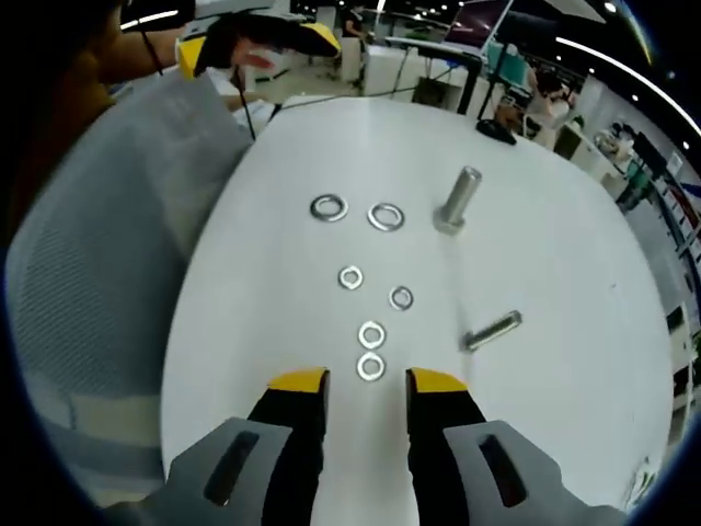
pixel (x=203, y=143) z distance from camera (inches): 8
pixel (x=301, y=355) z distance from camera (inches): 6
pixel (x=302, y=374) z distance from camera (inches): 4
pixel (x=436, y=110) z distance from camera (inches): 17
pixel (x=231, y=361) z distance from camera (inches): 5
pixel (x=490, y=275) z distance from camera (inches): 7
